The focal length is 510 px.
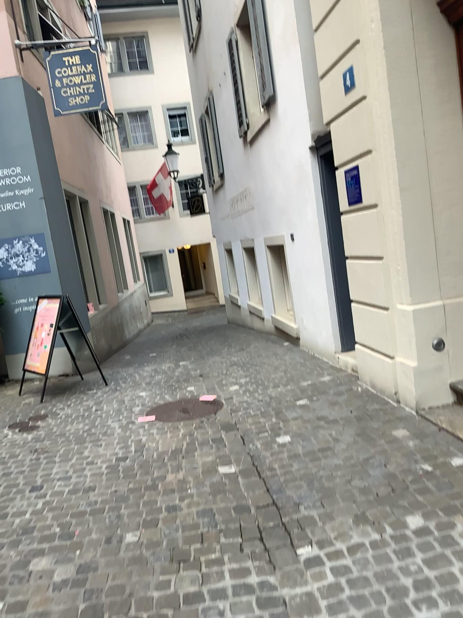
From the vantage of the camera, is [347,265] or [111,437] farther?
[347,265]

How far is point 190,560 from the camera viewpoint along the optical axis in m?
2.35

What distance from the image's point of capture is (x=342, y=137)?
13.2ft

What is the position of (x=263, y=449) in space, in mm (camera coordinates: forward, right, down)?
(3473, 219, 991)

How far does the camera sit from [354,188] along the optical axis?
398 cm

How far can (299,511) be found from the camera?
104 inches

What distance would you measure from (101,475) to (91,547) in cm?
83

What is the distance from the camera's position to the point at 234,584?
7.13ft

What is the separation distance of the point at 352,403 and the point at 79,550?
7.51ft

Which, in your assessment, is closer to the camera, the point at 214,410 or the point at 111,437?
the point at 111,437

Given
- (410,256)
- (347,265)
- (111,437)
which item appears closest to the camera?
(410,256)

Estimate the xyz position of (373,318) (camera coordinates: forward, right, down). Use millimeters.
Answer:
(3965, 1106, 127)

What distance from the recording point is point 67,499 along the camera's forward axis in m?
3.04

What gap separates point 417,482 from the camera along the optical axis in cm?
273

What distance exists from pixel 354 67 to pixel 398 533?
3.02m

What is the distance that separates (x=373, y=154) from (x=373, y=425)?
6.17ft

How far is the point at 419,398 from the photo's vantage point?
363 centimetres

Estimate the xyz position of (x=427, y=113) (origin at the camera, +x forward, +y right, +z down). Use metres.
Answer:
(3.43, 1.31, -1.26)

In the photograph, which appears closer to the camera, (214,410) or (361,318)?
(361,318)

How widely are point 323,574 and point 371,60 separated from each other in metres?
3.11

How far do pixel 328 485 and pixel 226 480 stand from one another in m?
0.61

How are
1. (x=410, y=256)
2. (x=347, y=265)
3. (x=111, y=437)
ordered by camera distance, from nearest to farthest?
(x=410, y=256) → (x=111, y=437) → (x=347, y=265)

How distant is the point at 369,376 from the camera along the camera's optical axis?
13.8 feet
